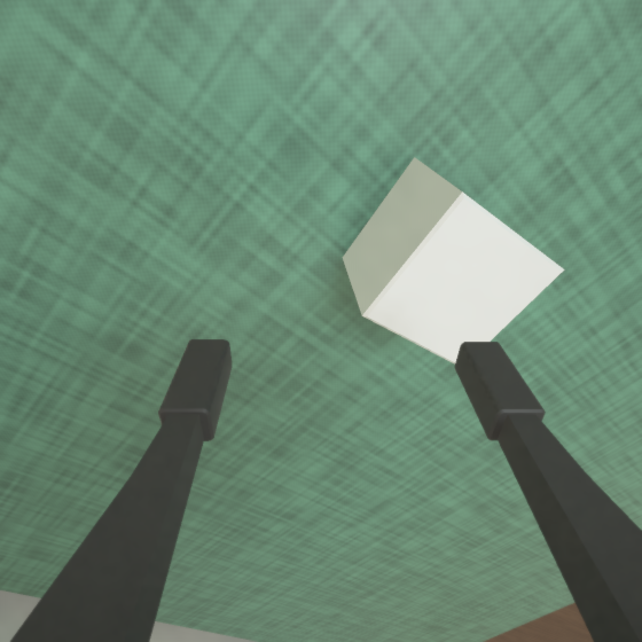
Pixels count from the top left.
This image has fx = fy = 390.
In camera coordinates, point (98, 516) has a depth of 314 millimetres.
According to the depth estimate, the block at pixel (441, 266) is 149 millimetres from the camera.
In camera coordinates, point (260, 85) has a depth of 160 millimetres.
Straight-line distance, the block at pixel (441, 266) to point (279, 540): 321 millimetres.
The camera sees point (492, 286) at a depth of 156 millimetres.
